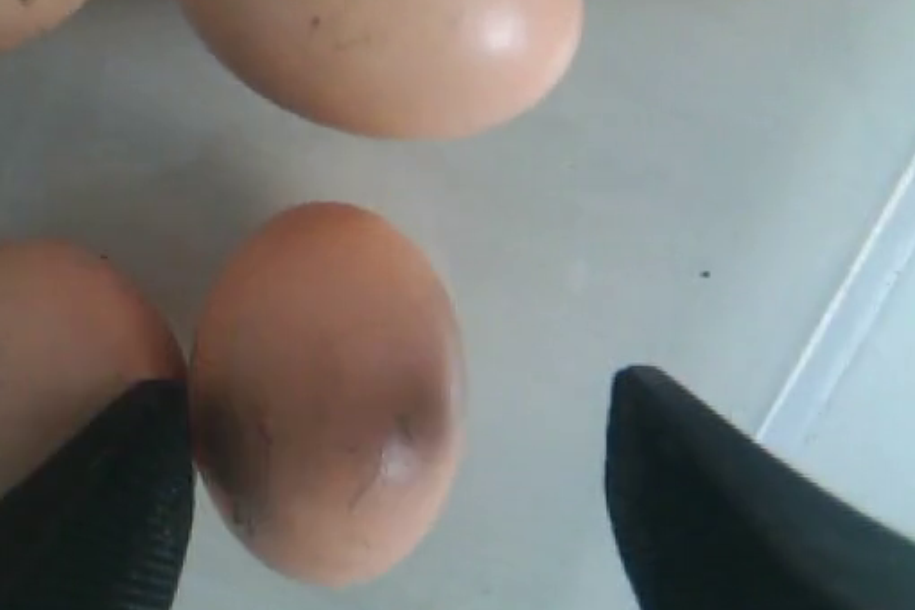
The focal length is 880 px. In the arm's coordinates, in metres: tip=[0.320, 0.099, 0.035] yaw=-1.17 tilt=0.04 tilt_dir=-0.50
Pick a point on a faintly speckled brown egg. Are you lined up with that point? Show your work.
Faintly speckled brown egg: at (34, 334)
Going straight down, the gripper lands at: (396, 442)
Offset right in the picture ≈ -0.050 m
Offset up in the picture ≈ 0.011 m
Picture right, in the arm's axes = (cos(yaw), sin(yaw)) = (cos(-1.17), sin(-1.17)) = (0.390, -0.921)
Picture up, in the arm's axes = (-sin(yaw), cos(yaw)) = (0.921, 0.390)
Move = offset right * picture right + offset up * picture up = -0.050 * (0.390, -0.921) + 0.011 * (0.921, 0.390) = (-0.009, 0.050) m
Goal = tip + move = (0.320, 0.099) + (-0.009, 0.050) = (0.311, 0.149) m
Distance to move = sqrt((-0.009)^2 + 0.050^2) = 0.051 m
Lined up (within 0.02 m)? 0.051 >= 0.02, so no
